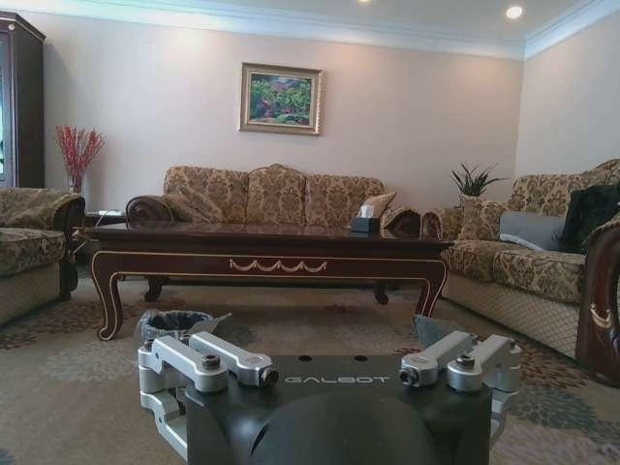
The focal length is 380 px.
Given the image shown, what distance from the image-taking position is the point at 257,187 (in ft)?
11.442

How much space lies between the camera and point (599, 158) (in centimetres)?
313.7

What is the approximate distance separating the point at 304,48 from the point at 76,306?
3.035 metres

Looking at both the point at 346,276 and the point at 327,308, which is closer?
the point at 346,276

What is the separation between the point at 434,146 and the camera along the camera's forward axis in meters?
3.954

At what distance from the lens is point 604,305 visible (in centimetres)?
145.2

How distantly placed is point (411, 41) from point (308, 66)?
1.104 metres

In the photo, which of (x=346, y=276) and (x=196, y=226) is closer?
(x=346, y=276)

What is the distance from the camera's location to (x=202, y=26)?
3.586 m

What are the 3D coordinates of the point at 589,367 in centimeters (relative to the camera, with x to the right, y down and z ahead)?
(113.7, 53.3, 150.6)

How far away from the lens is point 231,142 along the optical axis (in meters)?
3.711

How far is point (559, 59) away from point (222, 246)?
3.785 meters

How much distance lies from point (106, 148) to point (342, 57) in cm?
245.9

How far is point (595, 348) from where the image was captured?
1.478 meters

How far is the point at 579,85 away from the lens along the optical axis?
335.9 centimetres

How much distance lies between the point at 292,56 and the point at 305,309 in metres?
2.600

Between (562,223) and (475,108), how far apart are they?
90.00 inches

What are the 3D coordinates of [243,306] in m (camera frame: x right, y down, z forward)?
(-0.385, 0.445, 2.360)

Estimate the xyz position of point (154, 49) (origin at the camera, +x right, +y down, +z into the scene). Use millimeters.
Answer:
(-1425, -1747, 3548)

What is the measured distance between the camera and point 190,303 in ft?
7.822

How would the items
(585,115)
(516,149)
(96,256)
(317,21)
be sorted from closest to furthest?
1. (96,256)
2. (585,115)
3. (317,21)
4. (516,149)

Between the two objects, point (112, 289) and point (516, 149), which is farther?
point (516, 149)

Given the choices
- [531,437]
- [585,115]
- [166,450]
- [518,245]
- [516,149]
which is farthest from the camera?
[516,149]
